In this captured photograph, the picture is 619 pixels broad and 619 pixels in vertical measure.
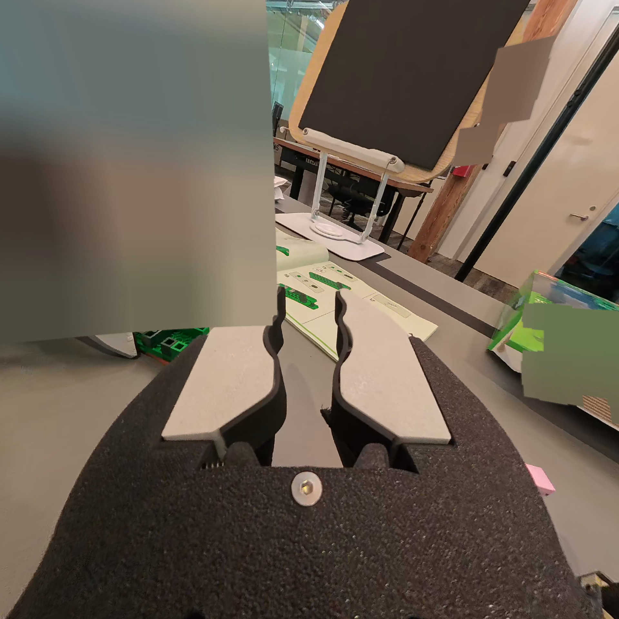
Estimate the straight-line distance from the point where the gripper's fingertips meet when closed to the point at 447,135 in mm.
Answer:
403

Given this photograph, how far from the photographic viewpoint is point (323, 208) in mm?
3877

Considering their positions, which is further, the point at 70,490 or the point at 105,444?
the point at 70,490

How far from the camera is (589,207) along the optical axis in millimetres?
2652

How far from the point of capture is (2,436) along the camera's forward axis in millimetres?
131

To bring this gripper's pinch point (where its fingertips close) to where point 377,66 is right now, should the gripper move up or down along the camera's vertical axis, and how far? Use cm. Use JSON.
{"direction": "up", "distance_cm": 39.5}

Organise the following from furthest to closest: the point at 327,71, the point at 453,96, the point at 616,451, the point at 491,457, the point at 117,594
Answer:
the point at 327,71 > the point at 453,96 > the point at 616,451 > the point at 491,457 > the point at 117,594

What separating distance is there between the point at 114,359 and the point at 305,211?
1.948ft

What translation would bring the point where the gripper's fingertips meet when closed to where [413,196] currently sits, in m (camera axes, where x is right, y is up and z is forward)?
(0.779, 0.840, 1.810)

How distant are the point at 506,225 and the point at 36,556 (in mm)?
3993

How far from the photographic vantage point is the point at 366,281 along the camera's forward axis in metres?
0.417

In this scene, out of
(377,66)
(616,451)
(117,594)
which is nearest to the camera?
(117,594)

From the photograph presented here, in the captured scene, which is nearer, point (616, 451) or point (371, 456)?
point (371, 456)

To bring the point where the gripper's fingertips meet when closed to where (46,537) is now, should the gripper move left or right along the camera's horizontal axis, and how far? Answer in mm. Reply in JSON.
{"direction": "left", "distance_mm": 110}

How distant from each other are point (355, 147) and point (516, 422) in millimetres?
447

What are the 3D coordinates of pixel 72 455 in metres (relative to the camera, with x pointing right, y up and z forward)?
(-0.121, -0.075, 0.133)

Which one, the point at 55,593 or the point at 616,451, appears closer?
the point at 55,593

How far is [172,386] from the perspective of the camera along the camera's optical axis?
0.243ft

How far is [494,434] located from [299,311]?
0.777 ft

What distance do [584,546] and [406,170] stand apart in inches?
17.90

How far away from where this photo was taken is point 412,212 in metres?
3.683

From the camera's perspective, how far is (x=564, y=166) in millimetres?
2672

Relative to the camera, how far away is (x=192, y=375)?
0.078 m

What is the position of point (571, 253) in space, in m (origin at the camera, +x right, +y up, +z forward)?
(2.844, 0.608, 2.823)

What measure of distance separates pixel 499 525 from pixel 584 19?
13.827ft

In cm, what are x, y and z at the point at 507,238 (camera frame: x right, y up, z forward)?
(236.6, 84.7, 309.6)

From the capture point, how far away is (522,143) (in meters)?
2.761
